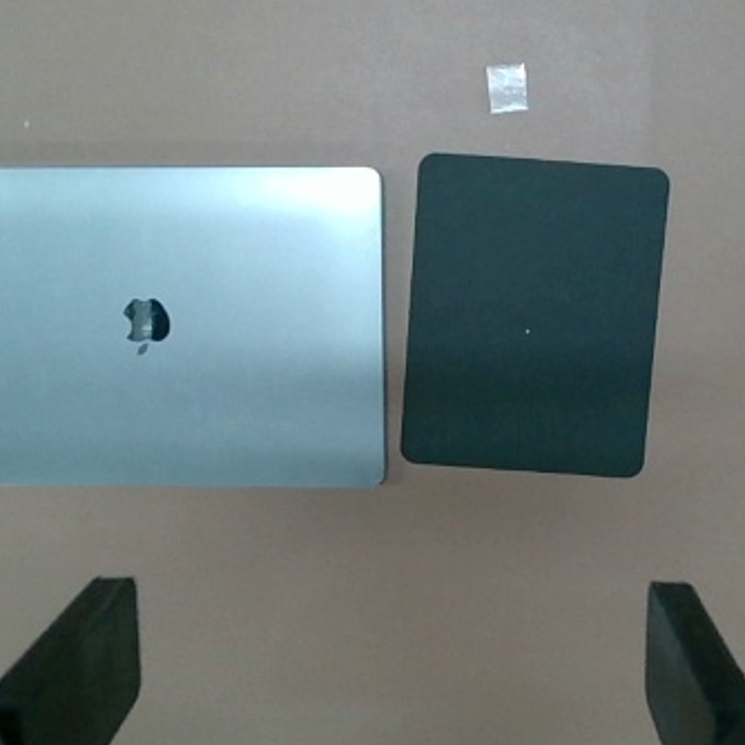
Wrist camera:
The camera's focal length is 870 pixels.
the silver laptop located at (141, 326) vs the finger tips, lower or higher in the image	Higher
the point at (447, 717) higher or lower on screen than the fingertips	Lower
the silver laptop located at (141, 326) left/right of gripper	Left
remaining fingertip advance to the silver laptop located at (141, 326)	0.398 meters
